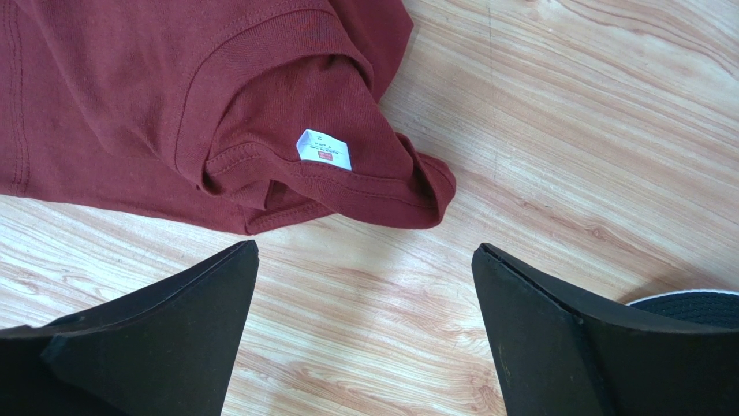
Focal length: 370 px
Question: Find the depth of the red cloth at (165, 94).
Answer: around 20.3 cm

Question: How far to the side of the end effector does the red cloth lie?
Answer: left 10.9 cm

